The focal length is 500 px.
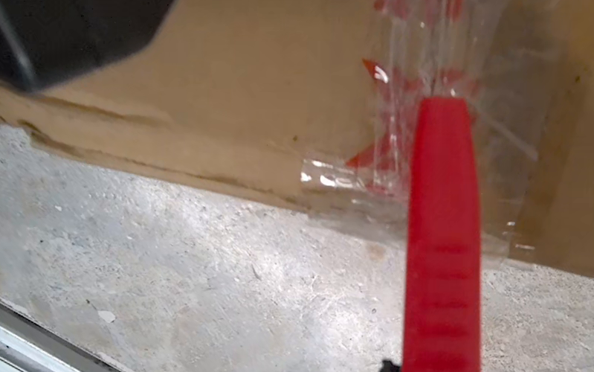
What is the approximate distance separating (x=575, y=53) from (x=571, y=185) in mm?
26

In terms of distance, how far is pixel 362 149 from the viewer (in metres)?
0.117

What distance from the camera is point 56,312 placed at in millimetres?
298

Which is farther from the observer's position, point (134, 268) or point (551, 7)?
point (134, 268)

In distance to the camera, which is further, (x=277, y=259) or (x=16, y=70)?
(x=277, y=259)

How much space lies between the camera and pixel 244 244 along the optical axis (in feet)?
0.881

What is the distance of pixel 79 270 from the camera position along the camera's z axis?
29.1 cm

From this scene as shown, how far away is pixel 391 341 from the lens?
0.258 m

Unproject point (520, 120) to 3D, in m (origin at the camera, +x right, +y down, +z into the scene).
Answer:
(0.049, -0.014, 0.107)

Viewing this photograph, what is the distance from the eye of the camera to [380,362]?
0.857ft

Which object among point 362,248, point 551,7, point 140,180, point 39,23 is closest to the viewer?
point 39,23

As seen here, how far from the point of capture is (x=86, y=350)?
0.980 ft

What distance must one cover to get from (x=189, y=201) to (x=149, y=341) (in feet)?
0.256

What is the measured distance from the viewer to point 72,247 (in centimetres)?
29.0

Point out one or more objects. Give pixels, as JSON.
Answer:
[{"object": "clear tape", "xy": [432, 58]}]

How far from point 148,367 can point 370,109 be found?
9.06 inches

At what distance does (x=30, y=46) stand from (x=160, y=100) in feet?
0.178

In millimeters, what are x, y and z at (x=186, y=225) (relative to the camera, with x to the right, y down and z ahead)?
(-52, 21, 274)
